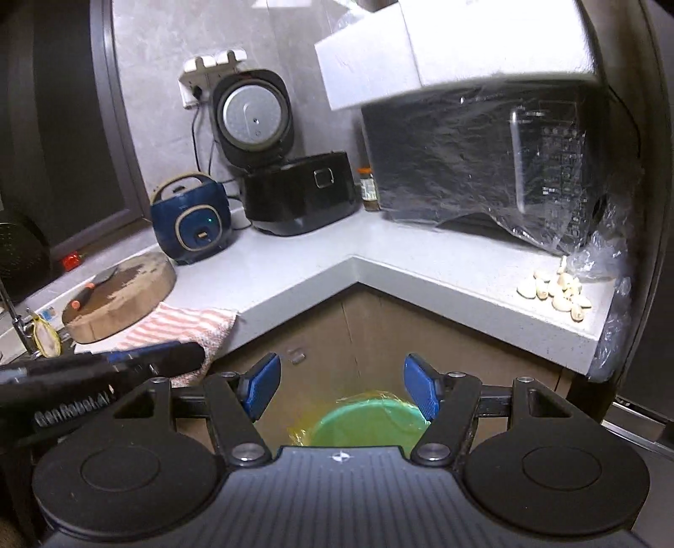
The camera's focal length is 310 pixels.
* **pale L-shaped table (x, y):** (295, 270)
* **the navy rice cooker near (192, 221) to the spot at pixel (222, 122) straight line (cm):** 34.0
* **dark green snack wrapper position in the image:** Not in this picture
* **less depth (the spot at pixel (113, 213) vs the spot at pixel (446, 242)):** spot at pixel (446, 242)
* **real distance the spot at pixel (564, 164) to the spot at pixel (330, 69) (cm):** 49.2
